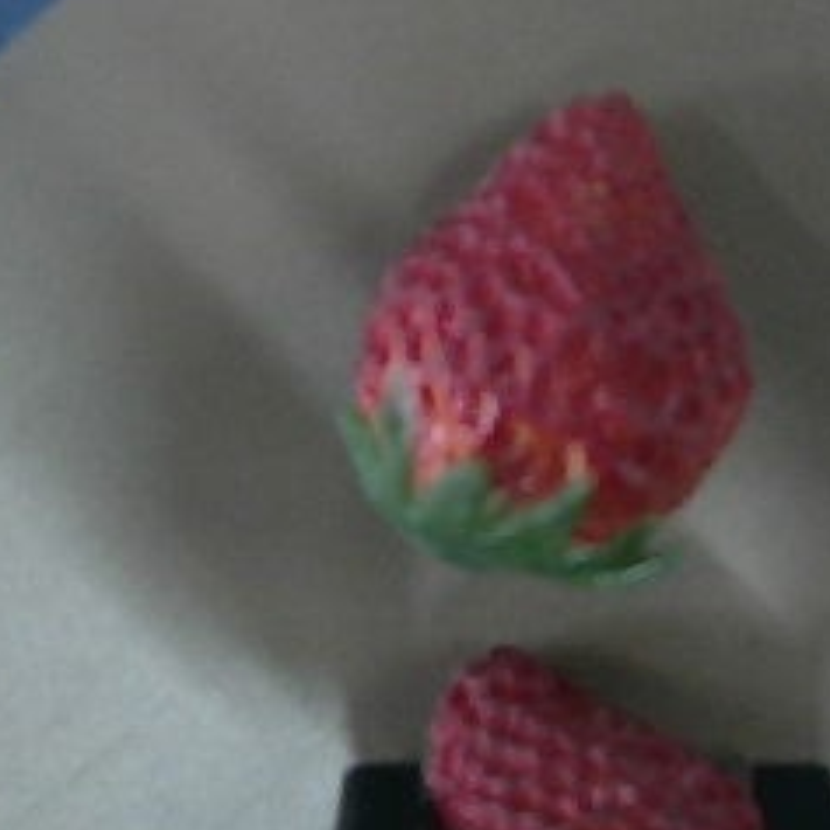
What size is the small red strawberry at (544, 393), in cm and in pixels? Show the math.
Physical span ~ 3.2 cm
Edge pixels: (406, 528), (700, 243)
Span in the image = sqrt((700 - 406)**2 + (528 - 243)**2) = 409 px
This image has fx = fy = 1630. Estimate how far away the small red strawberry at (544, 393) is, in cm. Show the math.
Distance from the camera = focal length * physical span / span in the image = 1630 * 3.2 / 409 = 12.8 cm
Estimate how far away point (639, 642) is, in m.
0.153
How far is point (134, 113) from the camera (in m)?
0.141
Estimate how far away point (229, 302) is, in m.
0.145
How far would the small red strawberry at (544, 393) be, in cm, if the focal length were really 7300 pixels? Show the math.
Distance from the camera = focal length * physical span / span in the image = 7300 * 3.2 / 409 = 57.1 cm
